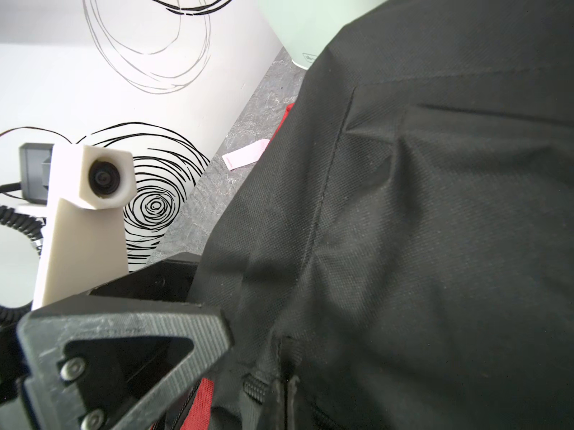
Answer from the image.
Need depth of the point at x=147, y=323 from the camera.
About 3 inches from the camera.
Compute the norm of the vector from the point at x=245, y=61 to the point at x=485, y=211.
I get 21 inches.
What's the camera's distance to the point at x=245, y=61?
About 19 inches from the camera.
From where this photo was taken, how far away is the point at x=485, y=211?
3 inches, roughly.
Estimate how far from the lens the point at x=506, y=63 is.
Roughly 3 inches from the viewpoint.
